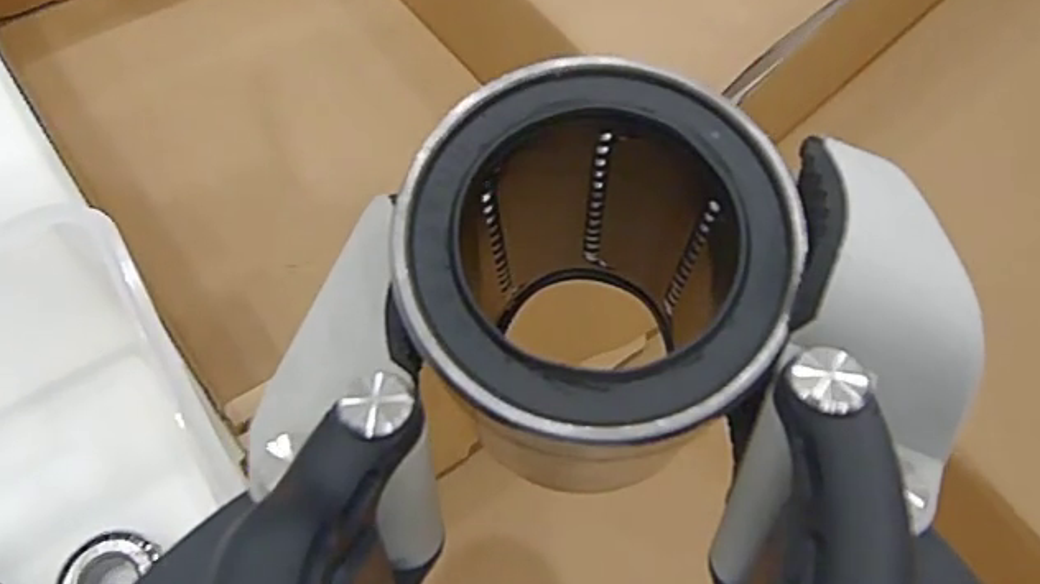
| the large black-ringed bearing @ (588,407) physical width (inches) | 2.0 |
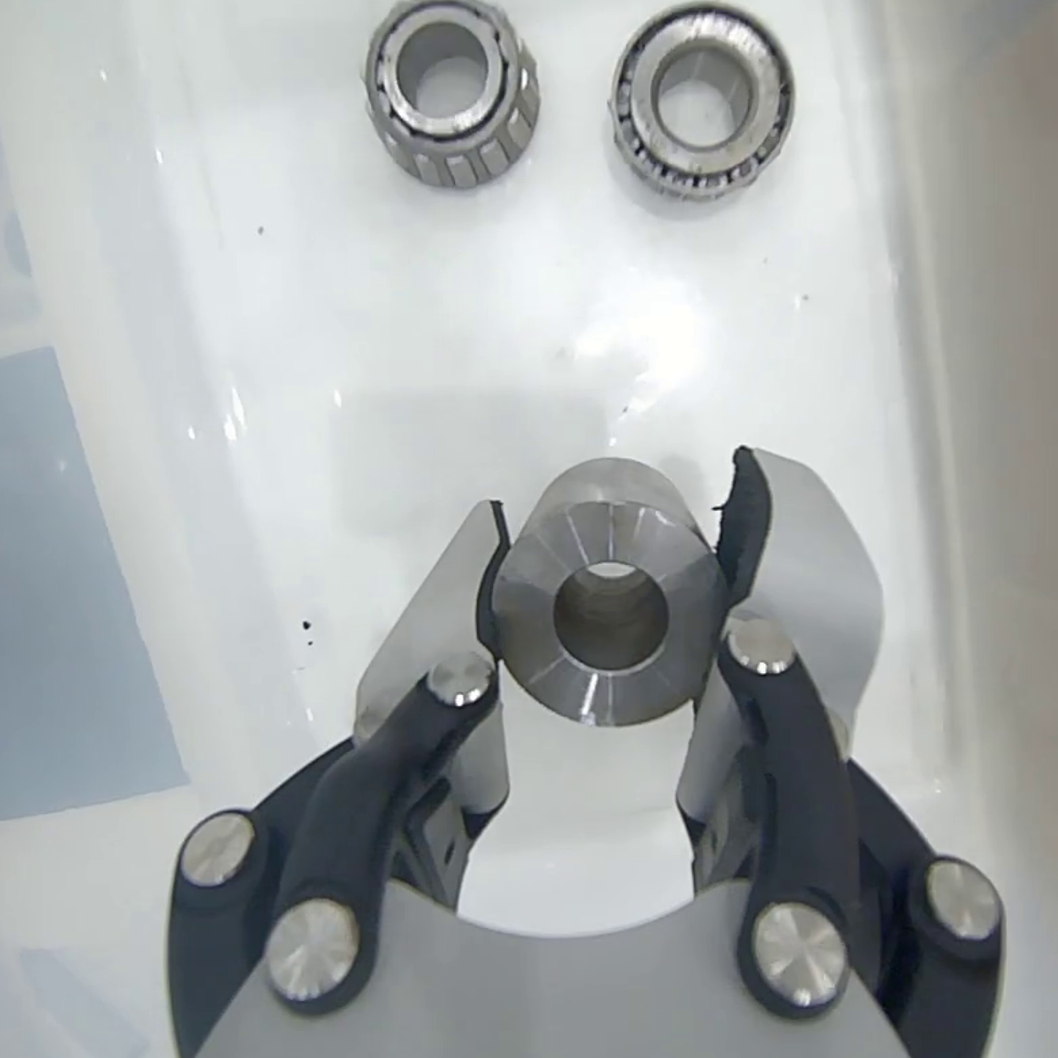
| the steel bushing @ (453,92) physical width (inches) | 1.4 |
